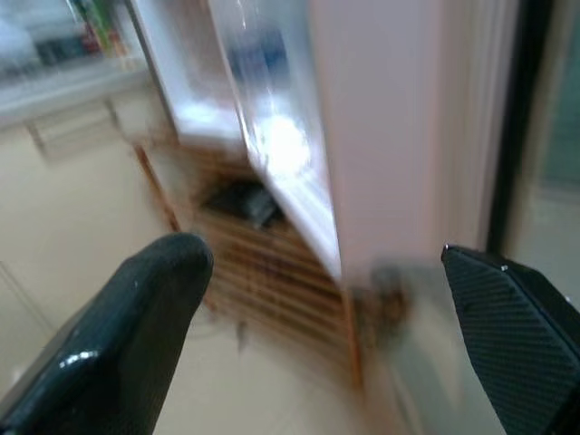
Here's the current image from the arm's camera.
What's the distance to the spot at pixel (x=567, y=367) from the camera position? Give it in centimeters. approx. 6.0 cm
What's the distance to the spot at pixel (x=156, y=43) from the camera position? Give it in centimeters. approx. 76.6 cm
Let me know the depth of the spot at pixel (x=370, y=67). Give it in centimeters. approx. 19.4 cm
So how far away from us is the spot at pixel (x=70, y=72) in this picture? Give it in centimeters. approx. 88.4 cm
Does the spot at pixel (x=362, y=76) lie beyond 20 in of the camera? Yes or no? no
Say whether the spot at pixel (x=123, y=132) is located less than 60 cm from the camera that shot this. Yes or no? no
